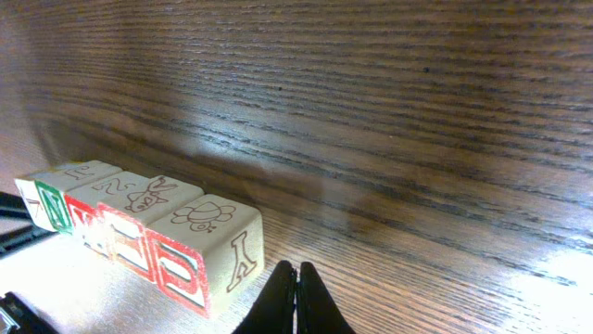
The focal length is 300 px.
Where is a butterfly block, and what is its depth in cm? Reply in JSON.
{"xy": [205, 237], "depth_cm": 10.0}
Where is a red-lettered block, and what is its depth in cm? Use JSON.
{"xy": [178, 263], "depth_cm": 10.2}
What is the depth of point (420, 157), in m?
0.080
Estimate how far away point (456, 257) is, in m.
0.084
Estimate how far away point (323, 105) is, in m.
0.090
